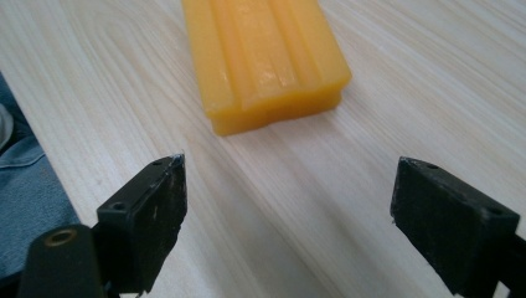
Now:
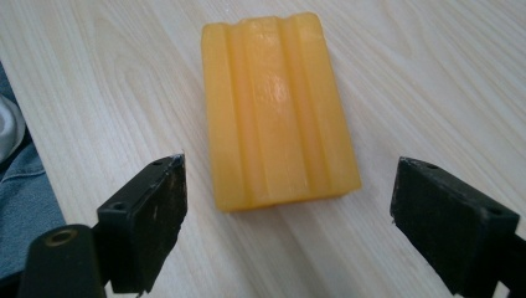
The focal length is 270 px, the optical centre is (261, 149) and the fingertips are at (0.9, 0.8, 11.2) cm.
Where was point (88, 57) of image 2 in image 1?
[67, 18]
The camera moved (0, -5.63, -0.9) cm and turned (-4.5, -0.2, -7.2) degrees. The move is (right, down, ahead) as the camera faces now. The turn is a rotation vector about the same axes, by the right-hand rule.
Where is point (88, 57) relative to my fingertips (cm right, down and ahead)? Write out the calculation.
Same point in image 1: (67, 18)
Lens distortion: small
With the camera's turn undone = (67, 18) rotated by (4.5, 0.2, 7.2) degrees = (80, -34)
Shift in y = -34 - 57 = -91 px
Pixels from centre = -34 - 149 = -183 px
Depth = (focal length × move down - pixels from centre × move ahead) / shift = (270 × (-5.63) - (-183) × (-0.9)) / (-91) = (-1520.1 - 164.7) / (-91) = -1684.8 / (-91) = 18.5 cm
Right of the camera ≈ -12.0 cm
Down from the camera ≈ -6.4 cm
From the fingertips = (right, down, depth) - fingertips = (-12.0, -6.4, 18.5) - (0.9, 0.8, 11.2) = (-12.9, -7.2, 7.3) cm
If I closed now, would that point be between the fingertips? no
